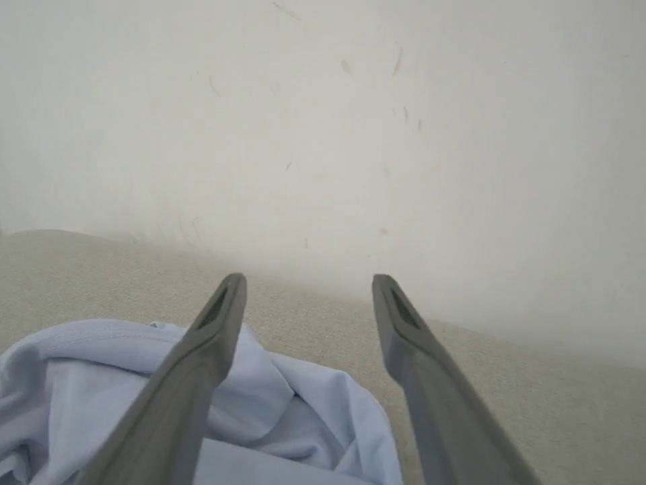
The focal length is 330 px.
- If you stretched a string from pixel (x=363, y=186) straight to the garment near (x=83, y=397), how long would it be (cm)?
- They're about 38.3 cm apart.
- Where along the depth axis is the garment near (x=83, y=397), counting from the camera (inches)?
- That's 6.9 in.
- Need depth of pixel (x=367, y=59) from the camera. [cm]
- Maybe 39.0 cm.
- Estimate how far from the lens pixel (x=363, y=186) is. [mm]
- That's 466 mm.
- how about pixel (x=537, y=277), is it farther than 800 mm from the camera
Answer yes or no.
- no
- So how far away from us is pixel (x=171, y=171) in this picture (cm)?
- 57.4 cm, roughly.
